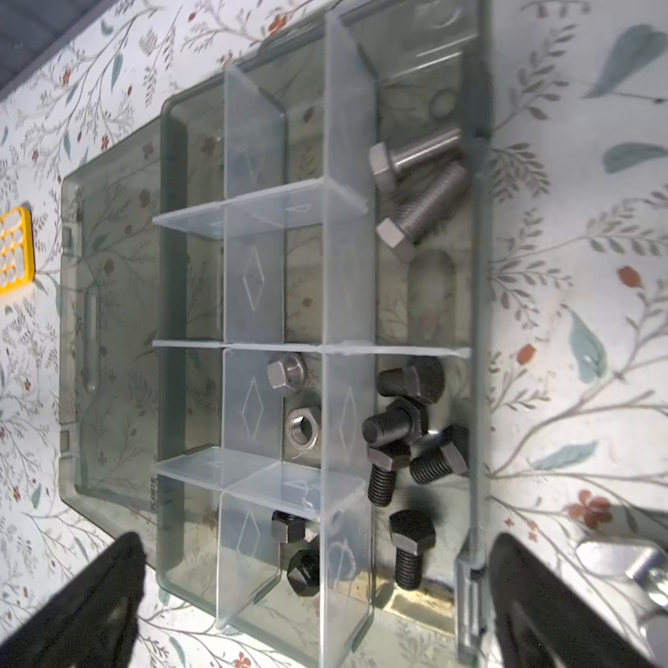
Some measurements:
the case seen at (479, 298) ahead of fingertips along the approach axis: 8 cm
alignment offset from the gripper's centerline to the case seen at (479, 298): 6 cm to the right and 3 cm up
